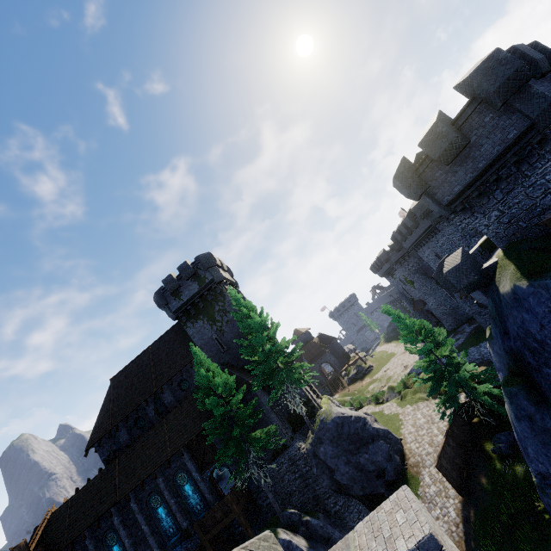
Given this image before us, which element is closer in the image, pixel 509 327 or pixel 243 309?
pixel 509 327

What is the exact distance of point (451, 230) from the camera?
30.2m

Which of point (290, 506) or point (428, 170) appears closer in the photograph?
point (428, 170)

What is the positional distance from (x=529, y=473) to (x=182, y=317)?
29136 millimetres

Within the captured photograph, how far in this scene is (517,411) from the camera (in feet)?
42.3

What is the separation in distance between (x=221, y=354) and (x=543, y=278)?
82.5 feet

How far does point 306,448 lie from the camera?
68.0 ft

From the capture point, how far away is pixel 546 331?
1112 cm

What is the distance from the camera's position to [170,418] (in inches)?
1030

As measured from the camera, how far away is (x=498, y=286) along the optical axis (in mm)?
13789

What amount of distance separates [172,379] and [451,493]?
24732 millimetres

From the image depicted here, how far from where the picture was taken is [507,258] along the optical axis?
1333 centimetres

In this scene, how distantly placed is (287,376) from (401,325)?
982 centimetres

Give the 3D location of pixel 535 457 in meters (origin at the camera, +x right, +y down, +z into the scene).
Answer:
(11.62, 8.13, 12.30)

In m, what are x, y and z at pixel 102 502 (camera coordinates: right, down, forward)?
(-15.47, 20.23, 24.56)

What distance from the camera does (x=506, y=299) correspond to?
13.0m

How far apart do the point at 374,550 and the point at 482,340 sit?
129 feet

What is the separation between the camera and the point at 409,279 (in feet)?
161

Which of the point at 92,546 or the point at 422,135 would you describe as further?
the point at 92,546

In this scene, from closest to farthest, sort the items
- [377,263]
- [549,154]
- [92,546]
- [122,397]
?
[549,154] → [92,546] → [122,397] → [377,263]

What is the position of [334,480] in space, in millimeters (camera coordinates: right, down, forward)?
(4321, 15046, 20188)

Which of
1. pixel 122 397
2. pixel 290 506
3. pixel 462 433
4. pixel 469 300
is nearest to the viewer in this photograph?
pixel 462 433

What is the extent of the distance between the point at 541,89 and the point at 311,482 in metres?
26.7
